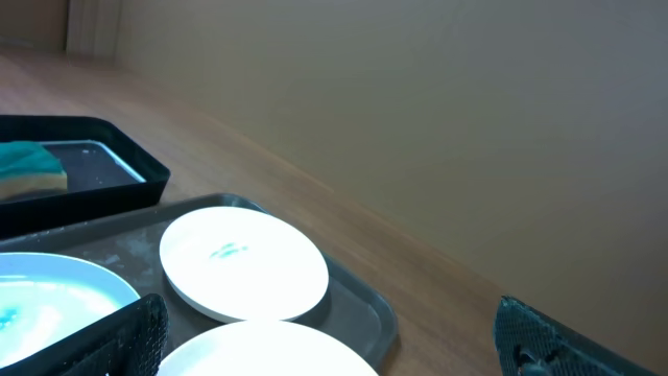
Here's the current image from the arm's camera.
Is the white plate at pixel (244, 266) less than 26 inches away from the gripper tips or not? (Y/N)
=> Y
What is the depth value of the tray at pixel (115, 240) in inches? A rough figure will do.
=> around 14 inches
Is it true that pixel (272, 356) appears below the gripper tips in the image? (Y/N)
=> Y
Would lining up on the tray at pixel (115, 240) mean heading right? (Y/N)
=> N
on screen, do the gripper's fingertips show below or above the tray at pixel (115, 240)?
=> below
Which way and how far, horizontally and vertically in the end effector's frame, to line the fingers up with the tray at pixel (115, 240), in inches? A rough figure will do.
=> left 9 inches, down 5 inches
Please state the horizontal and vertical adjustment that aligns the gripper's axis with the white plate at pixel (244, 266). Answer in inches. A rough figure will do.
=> left 4 inches, down 7 inches
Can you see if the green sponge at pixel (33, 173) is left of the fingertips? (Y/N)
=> Y
